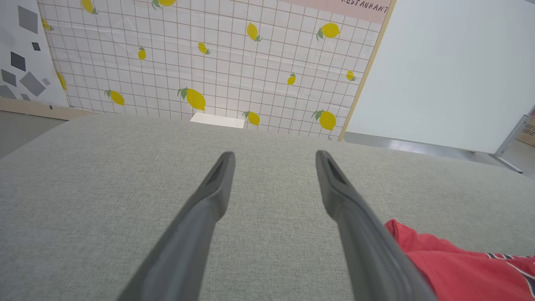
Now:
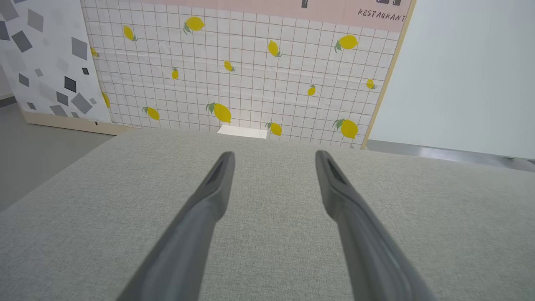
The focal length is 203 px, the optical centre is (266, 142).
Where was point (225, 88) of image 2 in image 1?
[198, 72]
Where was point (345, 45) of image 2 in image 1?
[327, 34]
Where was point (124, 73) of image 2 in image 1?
[82, 51]
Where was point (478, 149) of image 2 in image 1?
[444, 143]
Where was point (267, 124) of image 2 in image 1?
[245, 113]
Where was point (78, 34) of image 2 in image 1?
[27, 3]
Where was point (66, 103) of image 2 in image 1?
[14, 84]
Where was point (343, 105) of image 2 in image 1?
[322, 96]
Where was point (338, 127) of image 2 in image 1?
[317, 118]
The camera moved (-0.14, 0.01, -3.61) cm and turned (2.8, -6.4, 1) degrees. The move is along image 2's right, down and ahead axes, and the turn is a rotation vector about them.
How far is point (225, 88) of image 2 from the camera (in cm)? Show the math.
Match in image 1: (198, 72)
Lens distortion: small
Without the rotation = (198, 72) rotated by (-2.8, 6.4, -1) degrees = (222, 86)
Disparity in x = 222 − 225 = -3 px, too small to triangulate
Estimated depth ≈ 90.4 cm
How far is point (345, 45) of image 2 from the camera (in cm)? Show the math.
Match in image 1: (327, 34)
Lens distortion: small
Without the rotation = (327, 34) rotated by (-2.8, 6.4, -1) degrees = (349, 41)
Disparity in x = 349 − 345 = 4 px, too small to triangulate
Estimated depth ≈ 78.3 cm
